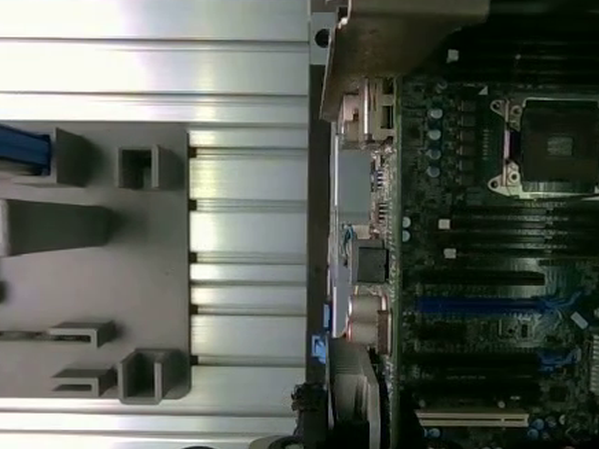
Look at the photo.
Need depth of the spot at (452, 364) from the camera. (Unit: cm)
Answer:
39
Based on this photo, what's the distance between the spot at (316, 220) and the spot at (547, 236) (cm)?
Answer:
17
What distance separates the spot at (452, 364) from the spot at (487, 162) (cm)?
Answer:
15
